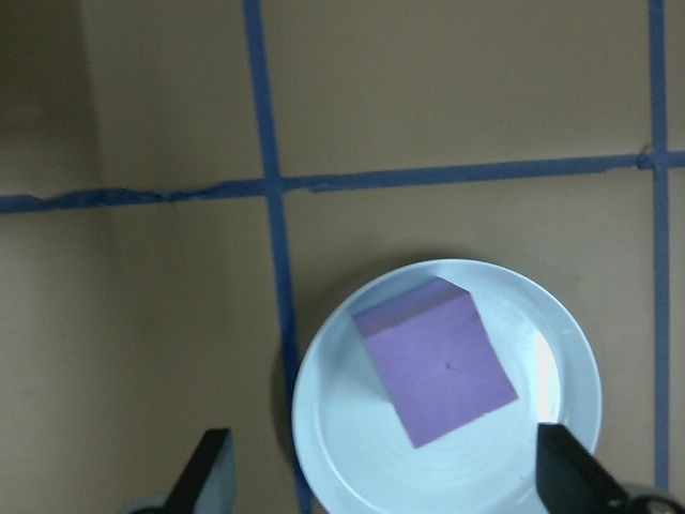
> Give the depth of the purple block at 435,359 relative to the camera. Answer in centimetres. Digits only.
26.4
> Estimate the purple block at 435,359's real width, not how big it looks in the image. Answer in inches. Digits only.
2.4
